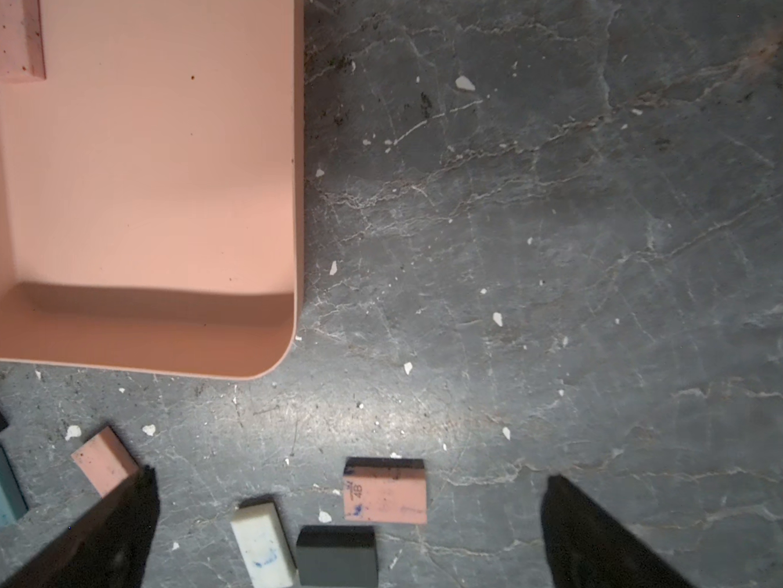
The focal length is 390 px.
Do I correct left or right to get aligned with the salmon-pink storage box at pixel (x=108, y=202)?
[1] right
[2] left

2

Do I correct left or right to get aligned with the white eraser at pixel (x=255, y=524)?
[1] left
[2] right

1

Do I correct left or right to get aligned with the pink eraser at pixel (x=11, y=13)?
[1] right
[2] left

2

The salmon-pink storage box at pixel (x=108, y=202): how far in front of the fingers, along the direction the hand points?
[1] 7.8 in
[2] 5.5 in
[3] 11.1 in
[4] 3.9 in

2

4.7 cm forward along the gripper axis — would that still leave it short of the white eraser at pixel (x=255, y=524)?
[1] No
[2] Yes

2

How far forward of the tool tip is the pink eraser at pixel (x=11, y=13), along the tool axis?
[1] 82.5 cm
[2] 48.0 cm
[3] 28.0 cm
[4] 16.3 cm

4

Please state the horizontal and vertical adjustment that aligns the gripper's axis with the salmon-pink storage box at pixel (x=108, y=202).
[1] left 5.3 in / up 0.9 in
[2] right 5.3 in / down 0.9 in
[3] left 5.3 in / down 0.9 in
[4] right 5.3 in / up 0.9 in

1

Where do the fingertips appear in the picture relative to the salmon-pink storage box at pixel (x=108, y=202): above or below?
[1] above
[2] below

2

